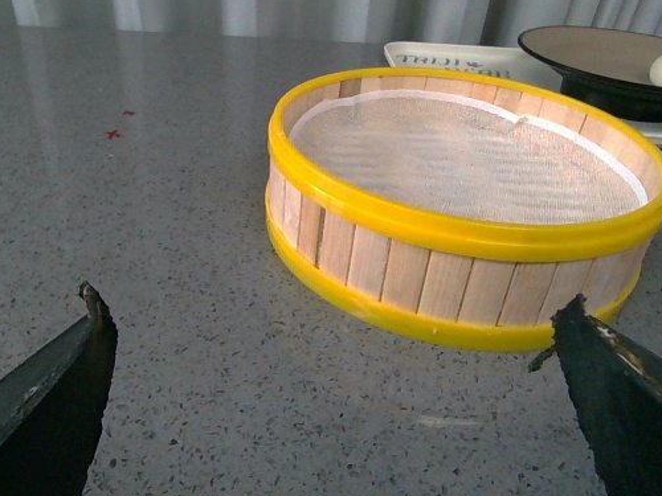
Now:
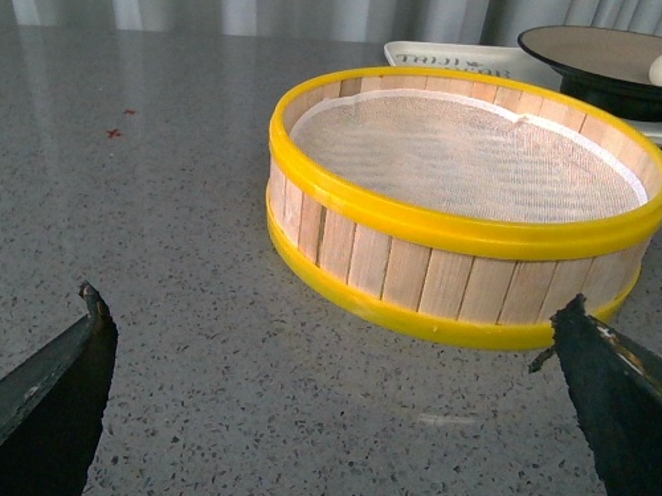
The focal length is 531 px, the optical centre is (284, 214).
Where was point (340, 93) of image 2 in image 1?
[340, 93]
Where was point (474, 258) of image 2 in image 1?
[473, 260]
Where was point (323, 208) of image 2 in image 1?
[322, 209]
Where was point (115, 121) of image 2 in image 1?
[115, 121]
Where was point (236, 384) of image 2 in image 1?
[235, 386]
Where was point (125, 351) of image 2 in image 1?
[124, 352]
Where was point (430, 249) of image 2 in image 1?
[430, 250]
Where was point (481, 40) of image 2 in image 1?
[481, 40]
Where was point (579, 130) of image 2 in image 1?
[579, 131]
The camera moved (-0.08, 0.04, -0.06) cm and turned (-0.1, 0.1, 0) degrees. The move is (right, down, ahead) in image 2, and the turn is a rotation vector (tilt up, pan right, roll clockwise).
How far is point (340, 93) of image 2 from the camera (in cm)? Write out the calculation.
In image 1: (340, 93)
Lens distortion: small
Corrected for the turn = (340, 93) rotated by (0.1, -0.1, 0) degrees = (339, 92)
Shift in x = 339 - 340 = -1 px, too small to triangulate
Estimated depth ≈ 37.9 cm
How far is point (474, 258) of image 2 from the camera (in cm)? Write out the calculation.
In image 1: (473, 260)
Lens distortion: small
Corrected for the turn = (473, 260) rotated by (0.1, -0.1, 0) degrees = (472, 259)
Shift in x = 472 - 474 = -2 px, too small to triangulate
Estimated depth ≈ 22.1 cm
